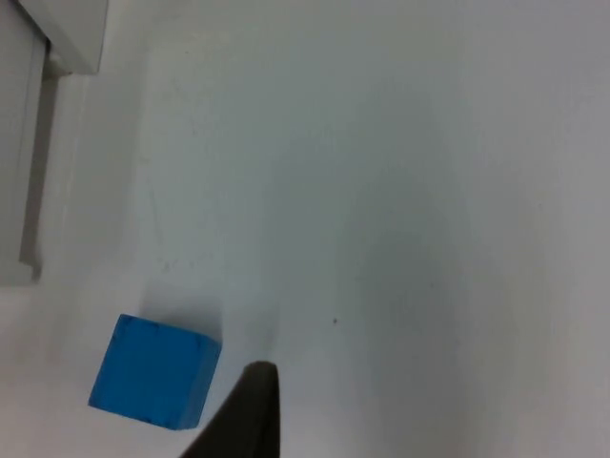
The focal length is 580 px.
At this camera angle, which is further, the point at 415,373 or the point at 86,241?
the point at 86,241

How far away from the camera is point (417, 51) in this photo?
40.0cm

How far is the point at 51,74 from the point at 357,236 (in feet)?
0.798

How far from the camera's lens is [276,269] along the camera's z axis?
1.181 feet

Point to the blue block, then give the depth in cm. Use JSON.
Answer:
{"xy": [154, 370], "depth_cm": 29.8}

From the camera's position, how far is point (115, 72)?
41.1cm

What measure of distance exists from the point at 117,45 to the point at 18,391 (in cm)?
24.3

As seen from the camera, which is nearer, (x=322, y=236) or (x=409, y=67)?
(x=322, y=236)

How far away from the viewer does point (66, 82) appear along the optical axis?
0.411 metres

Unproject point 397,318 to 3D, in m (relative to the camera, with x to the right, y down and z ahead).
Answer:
(0.056, 0.043, 0.346)

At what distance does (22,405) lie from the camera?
1.133 feet

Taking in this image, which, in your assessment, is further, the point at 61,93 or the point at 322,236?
the point at 61,93

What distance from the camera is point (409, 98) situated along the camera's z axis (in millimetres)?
389

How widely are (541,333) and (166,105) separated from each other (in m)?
0.281

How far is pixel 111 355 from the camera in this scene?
11.89 inches

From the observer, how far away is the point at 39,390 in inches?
13.68

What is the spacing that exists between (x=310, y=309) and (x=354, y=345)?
34 mm

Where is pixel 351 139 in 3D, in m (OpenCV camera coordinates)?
(0.031, -0.070, 0.383)
